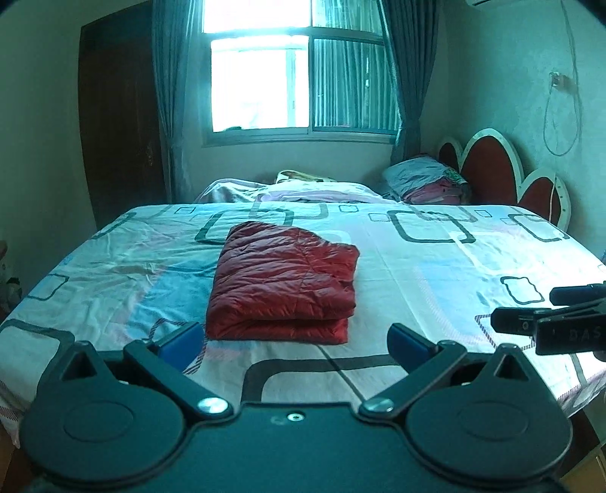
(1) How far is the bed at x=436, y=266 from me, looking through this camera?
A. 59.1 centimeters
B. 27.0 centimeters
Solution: A
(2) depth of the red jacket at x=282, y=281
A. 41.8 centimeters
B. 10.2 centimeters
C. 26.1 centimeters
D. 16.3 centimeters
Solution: A
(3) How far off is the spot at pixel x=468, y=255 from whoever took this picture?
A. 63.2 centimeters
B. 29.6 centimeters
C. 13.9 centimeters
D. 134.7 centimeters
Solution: A
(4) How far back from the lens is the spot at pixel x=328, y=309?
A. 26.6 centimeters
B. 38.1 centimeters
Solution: B
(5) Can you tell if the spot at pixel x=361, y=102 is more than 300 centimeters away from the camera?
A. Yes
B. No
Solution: B
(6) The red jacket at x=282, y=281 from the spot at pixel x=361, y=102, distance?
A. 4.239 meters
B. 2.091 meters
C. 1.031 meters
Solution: B
